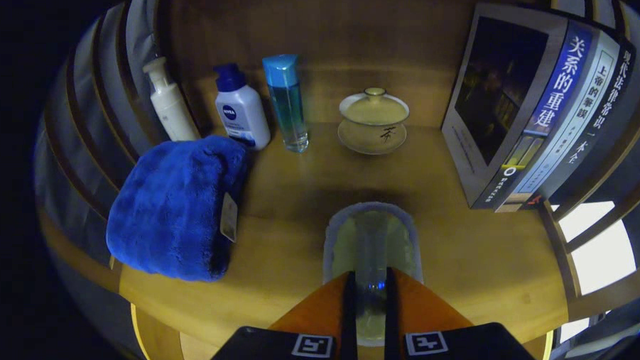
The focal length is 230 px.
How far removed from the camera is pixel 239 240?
9.28 inches

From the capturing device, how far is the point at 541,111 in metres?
0.104

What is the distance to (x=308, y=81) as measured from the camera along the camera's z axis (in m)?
0.314

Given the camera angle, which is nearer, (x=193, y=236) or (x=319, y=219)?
(x=193, y=236)

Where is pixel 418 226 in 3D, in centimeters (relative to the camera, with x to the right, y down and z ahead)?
(10.0, 5.6, 22.0)

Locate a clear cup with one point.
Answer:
(371,251)

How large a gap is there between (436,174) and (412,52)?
0.623 feet

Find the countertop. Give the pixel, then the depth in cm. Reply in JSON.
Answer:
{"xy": [478, 258], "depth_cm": 18.1}

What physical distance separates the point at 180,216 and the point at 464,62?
14.39 inches

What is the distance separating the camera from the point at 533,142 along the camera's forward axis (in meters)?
0.128

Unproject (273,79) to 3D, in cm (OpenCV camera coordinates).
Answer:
(-6.0, -13.2, 24.6)

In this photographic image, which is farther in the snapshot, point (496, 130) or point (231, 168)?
point (231, 168)

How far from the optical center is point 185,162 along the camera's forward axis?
22.2 centimetres

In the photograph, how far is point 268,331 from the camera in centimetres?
6.7

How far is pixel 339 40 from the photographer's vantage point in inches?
9.95

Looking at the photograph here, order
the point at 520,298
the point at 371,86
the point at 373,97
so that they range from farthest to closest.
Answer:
the point at 371,86 > the point at 373,97 > the point at 520,298

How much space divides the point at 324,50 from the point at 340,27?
44mm

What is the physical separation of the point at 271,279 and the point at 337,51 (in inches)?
12.50

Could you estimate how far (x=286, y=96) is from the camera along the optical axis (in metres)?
0.266
